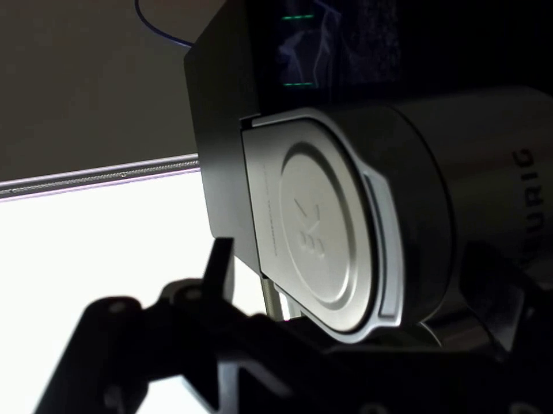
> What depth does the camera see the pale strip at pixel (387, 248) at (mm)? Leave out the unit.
169
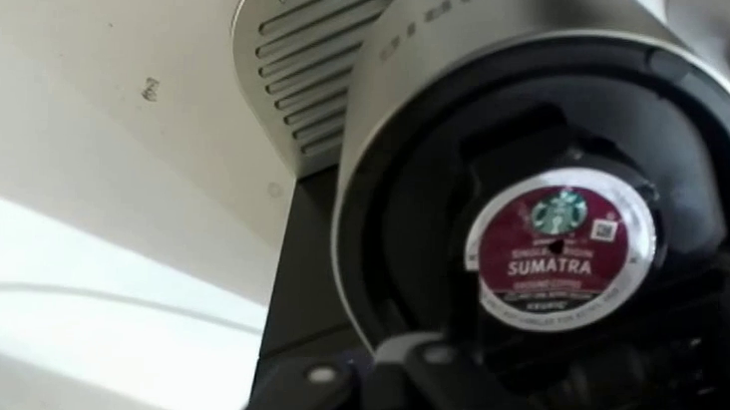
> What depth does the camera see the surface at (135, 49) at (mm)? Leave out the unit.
471
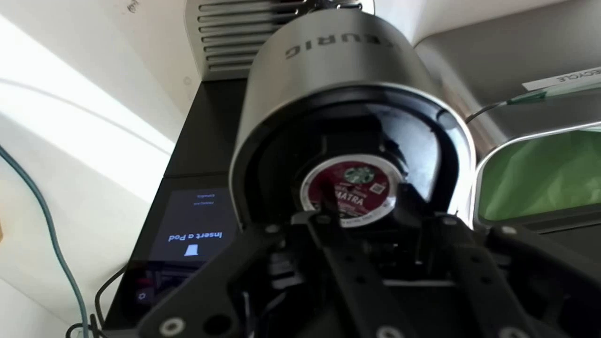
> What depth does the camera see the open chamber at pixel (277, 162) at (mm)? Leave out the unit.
166
